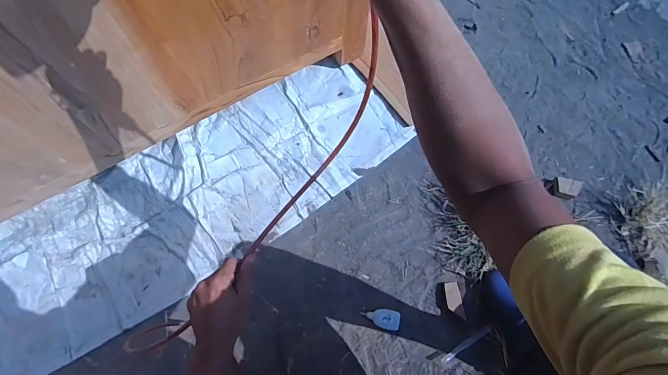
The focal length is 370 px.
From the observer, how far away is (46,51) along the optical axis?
23.48 inches

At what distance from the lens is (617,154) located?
39.43 inches

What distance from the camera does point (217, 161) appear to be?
3.296ft

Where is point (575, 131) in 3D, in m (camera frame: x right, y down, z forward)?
(0.678, -0.158, 1.029)

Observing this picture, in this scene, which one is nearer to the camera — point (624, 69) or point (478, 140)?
point (478, 140)

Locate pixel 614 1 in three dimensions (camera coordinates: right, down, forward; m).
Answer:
(0.908, -0.601, 1.185)

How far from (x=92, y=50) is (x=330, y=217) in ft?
2.00

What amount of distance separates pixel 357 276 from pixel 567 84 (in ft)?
2.77

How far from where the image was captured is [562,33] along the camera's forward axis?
1.16 metres

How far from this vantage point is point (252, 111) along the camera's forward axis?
1.05m

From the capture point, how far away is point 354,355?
0.84m

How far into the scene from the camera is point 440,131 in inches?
14.06

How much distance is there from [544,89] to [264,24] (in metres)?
0.82

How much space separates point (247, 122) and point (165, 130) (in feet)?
0.74

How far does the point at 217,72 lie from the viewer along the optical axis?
84.0cm

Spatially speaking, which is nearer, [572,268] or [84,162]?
[572,268]

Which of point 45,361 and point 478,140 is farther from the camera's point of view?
point 45,361

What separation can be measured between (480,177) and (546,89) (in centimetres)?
90.9

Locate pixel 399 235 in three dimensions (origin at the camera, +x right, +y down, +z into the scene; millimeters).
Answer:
(167, 123, 936)

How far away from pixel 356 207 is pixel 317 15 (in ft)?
1.58

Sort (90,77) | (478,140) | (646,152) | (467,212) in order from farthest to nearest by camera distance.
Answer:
(646,152) → (90,77) → (467,212) → (478,140)

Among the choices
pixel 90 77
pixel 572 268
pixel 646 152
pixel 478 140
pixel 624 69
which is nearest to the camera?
pixel 572 268

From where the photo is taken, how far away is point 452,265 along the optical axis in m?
0.89
